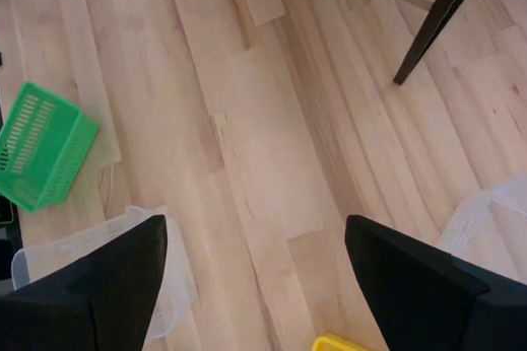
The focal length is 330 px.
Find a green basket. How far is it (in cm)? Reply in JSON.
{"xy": [48, 132], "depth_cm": 49.7}
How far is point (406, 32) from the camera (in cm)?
37.4
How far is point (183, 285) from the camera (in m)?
0.413
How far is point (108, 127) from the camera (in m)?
0.472
